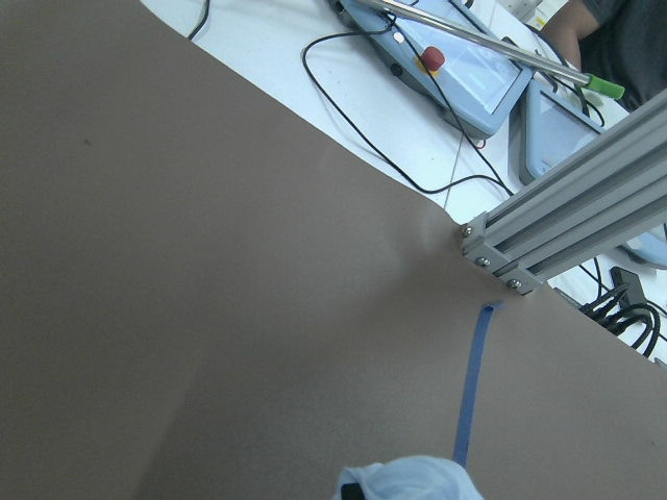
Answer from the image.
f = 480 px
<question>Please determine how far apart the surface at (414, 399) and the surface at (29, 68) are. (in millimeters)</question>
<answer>291 mm</answer>
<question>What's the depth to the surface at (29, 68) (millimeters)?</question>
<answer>270 mm</answer>
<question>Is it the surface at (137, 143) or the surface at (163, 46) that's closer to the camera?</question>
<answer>the surface at (137, 143)</answer>
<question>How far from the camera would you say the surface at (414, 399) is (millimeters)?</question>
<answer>291 mm</answer>
